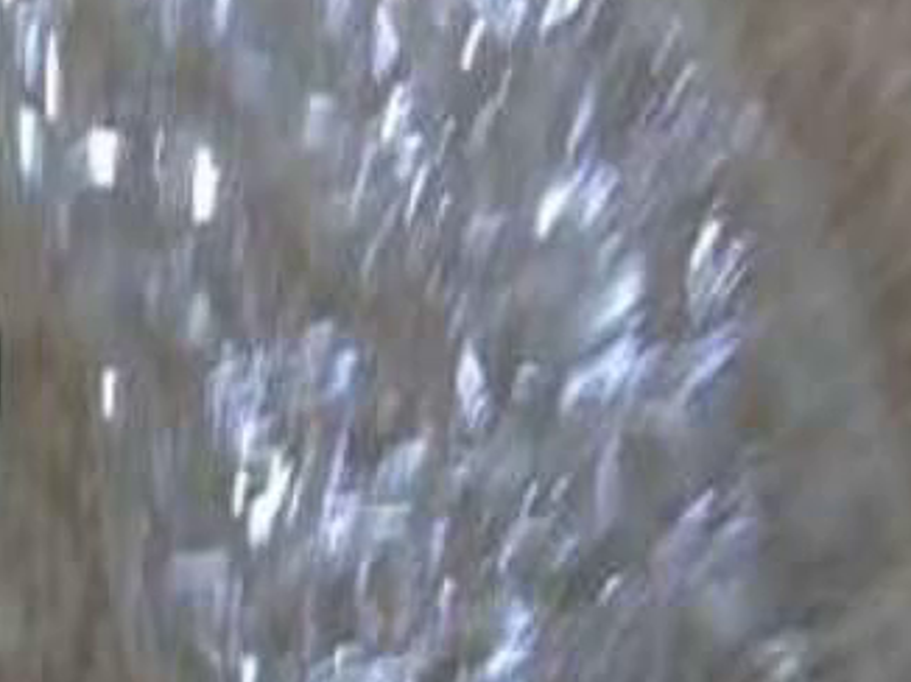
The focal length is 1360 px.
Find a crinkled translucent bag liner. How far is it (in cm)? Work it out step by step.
Pixel: (512, 552)
Edge pixels: (96, 407), (786, 179)
Size in the image = sqrt((786 - 96)^2 + (407 - 179)^2) = 727 px
Real size ≈ 9.2 cm
Distance from the camera = focal length * real size / size in the image = 1360 * 9.2 / 727 = 17.2 cm
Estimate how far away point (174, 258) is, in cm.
17.4
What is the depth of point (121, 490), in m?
0.171
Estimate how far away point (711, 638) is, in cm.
17.4
